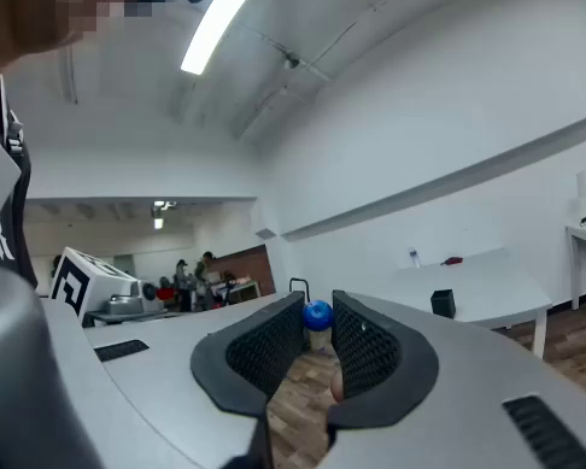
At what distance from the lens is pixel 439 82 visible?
652 millimetres

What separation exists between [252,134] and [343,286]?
6.026 ft

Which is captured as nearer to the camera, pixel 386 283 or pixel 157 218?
pixel 386 283

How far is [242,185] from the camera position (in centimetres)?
185.6

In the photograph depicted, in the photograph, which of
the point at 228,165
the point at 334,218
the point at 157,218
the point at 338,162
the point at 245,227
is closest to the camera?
the point at 338,162

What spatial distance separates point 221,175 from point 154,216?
2207 millimetres

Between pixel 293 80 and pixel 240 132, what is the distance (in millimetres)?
836

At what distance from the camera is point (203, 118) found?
1.559 metres

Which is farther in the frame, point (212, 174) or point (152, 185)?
point (212, 174)

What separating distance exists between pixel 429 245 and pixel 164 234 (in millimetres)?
5247

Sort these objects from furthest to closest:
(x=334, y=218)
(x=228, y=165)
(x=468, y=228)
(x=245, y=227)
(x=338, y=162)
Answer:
(x=245, y=227) → (x=228, y=165) → (x=334, y=218) → (x=338, y=162) → (x=468, y=228)

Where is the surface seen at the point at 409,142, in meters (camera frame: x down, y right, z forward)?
(-0.553, 0.723, 0.901)

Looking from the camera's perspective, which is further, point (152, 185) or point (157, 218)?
point (157, 218)

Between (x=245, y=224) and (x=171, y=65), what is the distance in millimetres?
2002

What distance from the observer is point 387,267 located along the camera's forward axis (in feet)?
4.179

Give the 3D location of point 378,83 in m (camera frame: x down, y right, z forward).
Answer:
(-1.051, 0.590, 0.928)

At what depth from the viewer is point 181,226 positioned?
449.2 cm

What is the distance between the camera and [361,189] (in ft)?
3.976

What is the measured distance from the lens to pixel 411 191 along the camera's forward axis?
104.4 centimetres

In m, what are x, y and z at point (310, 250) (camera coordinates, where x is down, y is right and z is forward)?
(0.158, 0.172, 1.818)

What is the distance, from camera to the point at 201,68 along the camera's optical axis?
782 mm

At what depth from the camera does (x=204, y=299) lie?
8.148ft

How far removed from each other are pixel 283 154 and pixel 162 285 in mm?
4306
